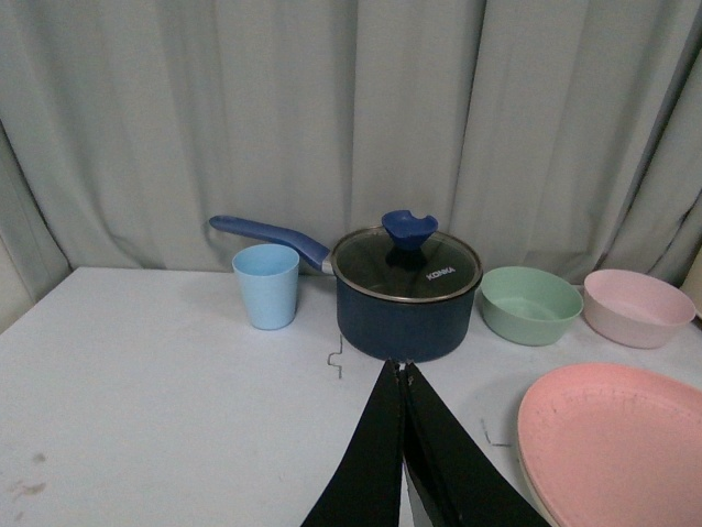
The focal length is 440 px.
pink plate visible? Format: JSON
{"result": true}

